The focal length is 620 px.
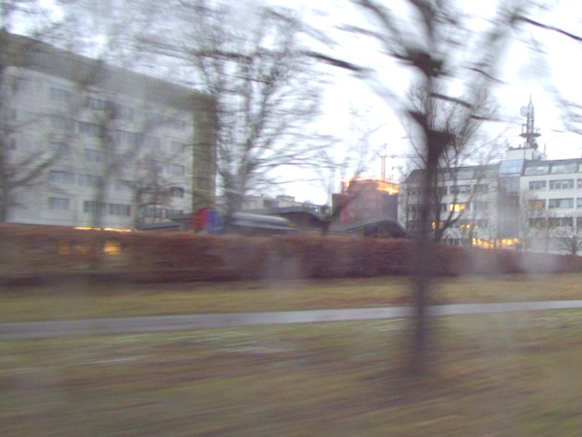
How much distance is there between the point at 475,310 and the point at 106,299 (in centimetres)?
926

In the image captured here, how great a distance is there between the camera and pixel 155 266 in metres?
22.3

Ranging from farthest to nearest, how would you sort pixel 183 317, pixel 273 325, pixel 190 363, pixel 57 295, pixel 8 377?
pixel 57 295
pixel 183 317
pixel 273 325
pixel 190 363
pixel 8 377

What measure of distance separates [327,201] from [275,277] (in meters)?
9.79

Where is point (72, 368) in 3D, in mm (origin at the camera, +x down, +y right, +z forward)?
(1659, -2459, 7465)

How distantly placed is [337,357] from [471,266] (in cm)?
3632

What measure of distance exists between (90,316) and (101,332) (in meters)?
2.61

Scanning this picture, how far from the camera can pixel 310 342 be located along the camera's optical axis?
940 centimetres

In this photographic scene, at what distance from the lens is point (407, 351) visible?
6.82 meters

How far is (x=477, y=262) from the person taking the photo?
140ft

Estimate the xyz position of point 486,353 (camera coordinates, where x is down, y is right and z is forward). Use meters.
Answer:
(1.84, 2.77, 8.37)

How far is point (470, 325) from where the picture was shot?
11.8 meters

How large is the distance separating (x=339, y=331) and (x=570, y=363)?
4182 millimetres

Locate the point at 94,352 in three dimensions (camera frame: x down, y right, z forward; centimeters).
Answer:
(166, -248, 837)

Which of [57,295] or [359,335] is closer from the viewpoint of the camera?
[359,335]

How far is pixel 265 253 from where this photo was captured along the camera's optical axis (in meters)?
26.2

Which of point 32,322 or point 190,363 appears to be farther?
point 32,322

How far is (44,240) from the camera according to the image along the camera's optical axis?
19.6 m

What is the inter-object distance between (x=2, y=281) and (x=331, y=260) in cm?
1432

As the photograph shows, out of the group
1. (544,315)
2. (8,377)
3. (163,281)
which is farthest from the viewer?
(163,281)

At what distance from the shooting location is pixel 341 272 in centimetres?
3040

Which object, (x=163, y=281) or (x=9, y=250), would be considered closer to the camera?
(x=9, y=250)

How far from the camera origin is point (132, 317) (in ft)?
41.6
